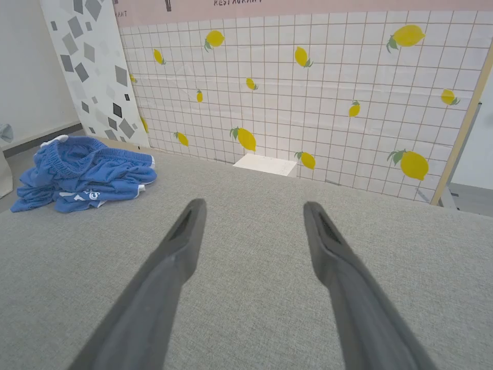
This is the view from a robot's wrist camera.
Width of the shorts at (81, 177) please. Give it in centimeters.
Approximately 11.4 cm.
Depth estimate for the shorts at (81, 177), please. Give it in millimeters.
355 mm from the camera.
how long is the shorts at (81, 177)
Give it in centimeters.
20.2 cm.
